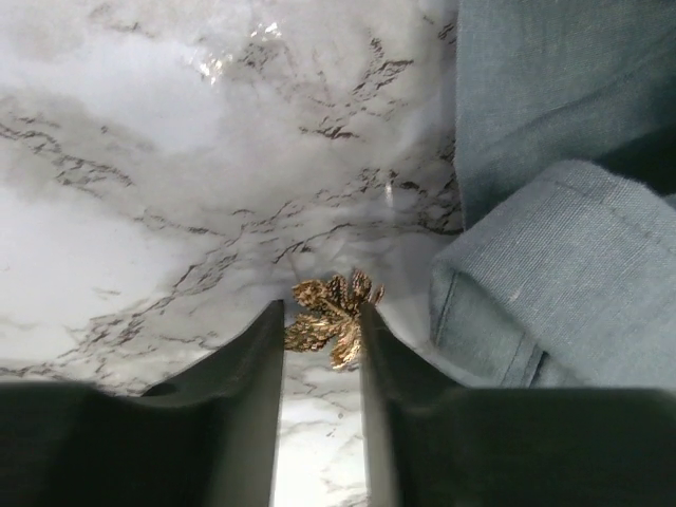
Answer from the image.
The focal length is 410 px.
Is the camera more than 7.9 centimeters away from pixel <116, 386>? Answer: yes
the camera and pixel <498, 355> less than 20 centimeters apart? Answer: yes
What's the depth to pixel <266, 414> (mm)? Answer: approx. 97 millimeters
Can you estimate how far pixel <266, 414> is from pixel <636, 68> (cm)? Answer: approx. 13.0 centimeters
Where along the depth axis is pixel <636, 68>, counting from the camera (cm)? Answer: approx. 10.8 centimeters
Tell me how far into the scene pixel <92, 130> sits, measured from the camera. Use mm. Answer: approx. 119 millimeters
